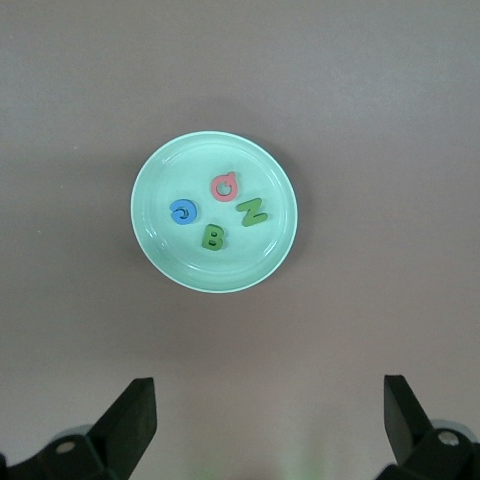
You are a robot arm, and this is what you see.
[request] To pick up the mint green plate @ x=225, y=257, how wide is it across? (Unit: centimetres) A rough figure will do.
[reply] about 20 centimetres
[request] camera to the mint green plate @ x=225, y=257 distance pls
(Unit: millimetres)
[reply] about 501 millimetres
